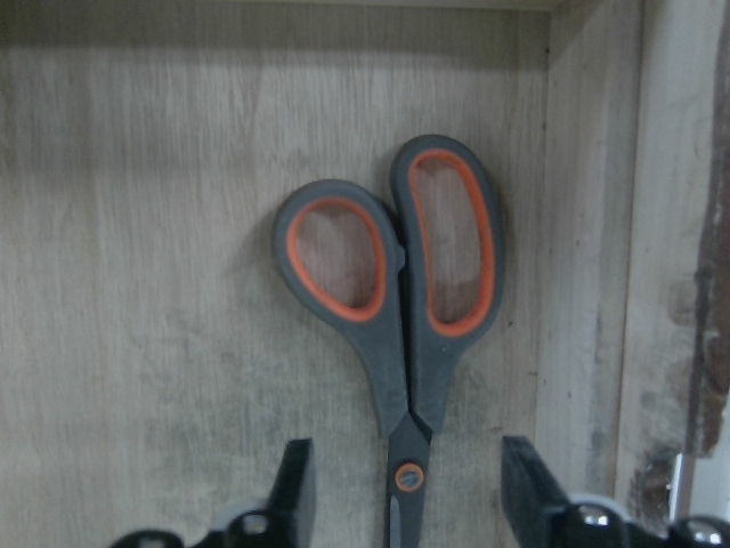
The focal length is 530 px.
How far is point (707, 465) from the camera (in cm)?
17.7
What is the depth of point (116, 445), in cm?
18.3
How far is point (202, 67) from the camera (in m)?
0.17
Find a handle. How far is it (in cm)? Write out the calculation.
Position in the image: (437, 343)
Opposite edges: (408, 285), (502, 276)
Span in pixels = √((502 - 408)² + (285 - 276)²) = 94 px
True span ≈ 3.4 cm
Distance = focal length · true span / span in pixels = 530 · 3.4 / 94 = 19.2 cm
